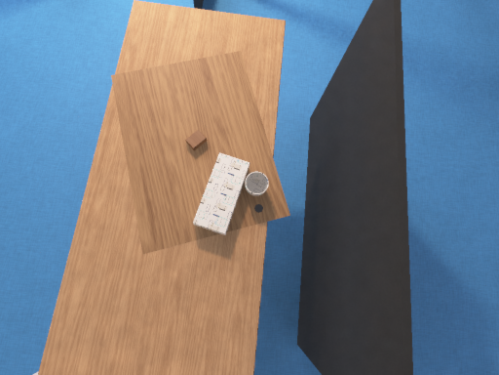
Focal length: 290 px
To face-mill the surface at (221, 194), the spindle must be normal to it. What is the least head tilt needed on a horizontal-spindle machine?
about 90°

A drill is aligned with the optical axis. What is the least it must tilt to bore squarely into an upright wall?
about 75°

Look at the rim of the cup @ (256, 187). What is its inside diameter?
about 6.3 centimeters

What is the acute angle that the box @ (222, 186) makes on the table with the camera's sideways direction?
about 72°

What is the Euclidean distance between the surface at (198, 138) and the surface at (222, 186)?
about 17.5 centimeters

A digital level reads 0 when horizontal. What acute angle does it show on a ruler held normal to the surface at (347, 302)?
about 0°

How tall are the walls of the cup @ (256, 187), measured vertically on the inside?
about 4.7 centimeters

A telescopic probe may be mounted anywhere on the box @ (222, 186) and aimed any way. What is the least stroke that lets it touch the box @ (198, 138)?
about 6.9 centimeters

